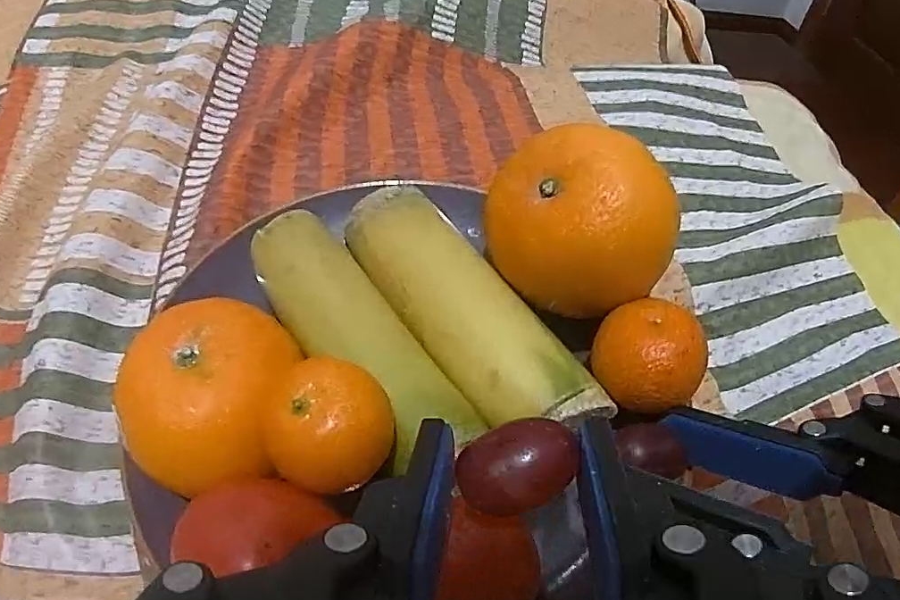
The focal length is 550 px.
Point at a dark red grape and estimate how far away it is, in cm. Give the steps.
Pixel: (515, 466)
Edges: (501, 426), (536, 508)
Apparent size = sqrt((536 - 501)^2 + (508 - 426)^2) = 89 px
Physical size ≈ 1.9 cm
Depth = focal length * physical size / apparent size = 550 * 1.9 / 89 = 11.7 cm
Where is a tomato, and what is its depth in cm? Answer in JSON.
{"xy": [247, 524], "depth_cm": 10.4}
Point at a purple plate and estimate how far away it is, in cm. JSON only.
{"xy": [212, 279], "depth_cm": 18.3}
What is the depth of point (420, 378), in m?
0.154
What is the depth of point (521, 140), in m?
0.270
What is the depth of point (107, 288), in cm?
17.5
